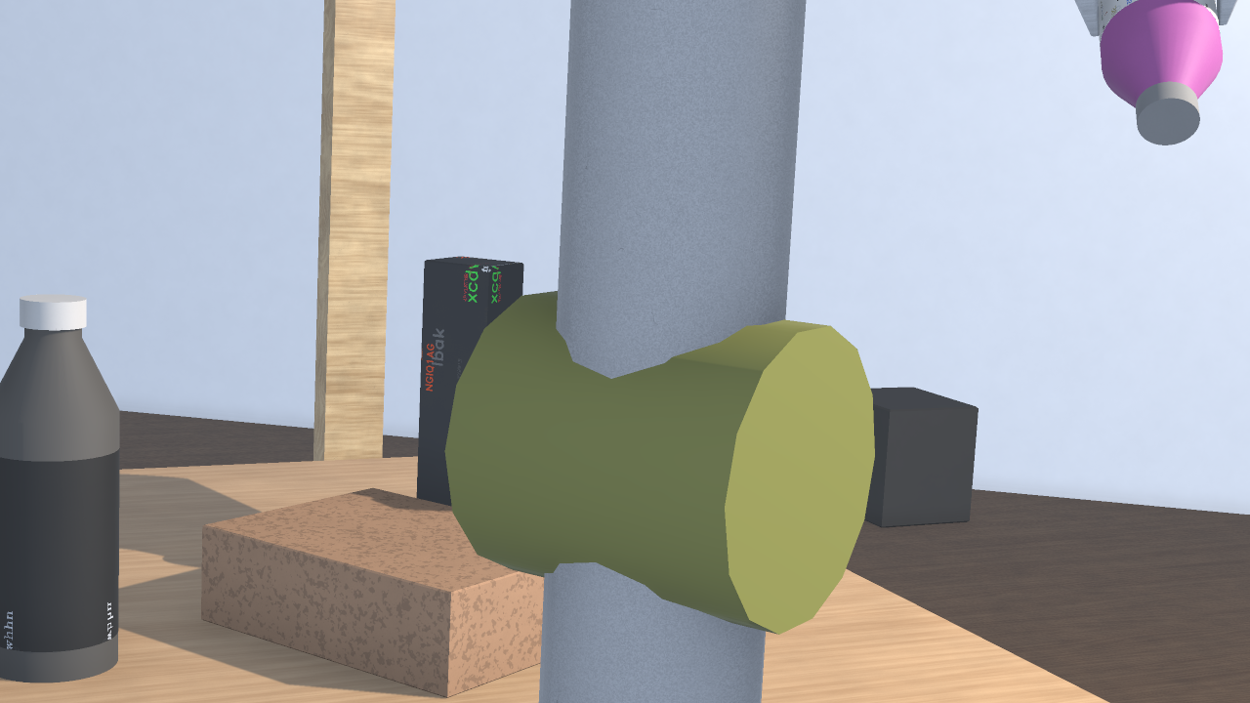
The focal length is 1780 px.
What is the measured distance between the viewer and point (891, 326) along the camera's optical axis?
4406mm

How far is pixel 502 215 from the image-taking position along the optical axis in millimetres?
4572

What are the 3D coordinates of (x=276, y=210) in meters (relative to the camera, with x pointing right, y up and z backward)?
(-0.921, 0.373, -4.697)

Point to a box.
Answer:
(374, 590)

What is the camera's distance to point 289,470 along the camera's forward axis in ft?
4.245

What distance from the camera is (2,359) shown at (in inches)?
193.82

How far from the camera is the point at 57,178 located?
4814 mm

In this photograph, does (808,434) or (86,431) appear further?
(86,431)

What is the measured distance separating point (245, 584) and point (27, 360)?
0.550 ft

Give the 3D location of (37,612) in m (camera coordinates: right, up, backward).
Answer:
(-0.273, -0.121, -0.825)

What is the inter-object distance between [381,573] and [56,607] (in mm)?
151

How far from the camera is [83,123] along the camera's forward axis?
4.777 metres

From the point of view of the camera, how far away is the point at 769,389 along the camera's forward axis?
523 millimetres

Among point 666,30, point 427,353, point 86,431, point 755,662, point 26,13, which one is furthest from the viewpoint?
point 26,13

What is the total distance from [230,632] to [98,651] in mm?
88

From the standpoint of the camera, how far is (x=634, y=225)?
1.751 ft

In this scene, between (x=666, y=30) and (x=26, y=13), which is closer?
(x=666, y=30)

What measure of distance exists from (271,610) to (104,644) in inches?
3.50
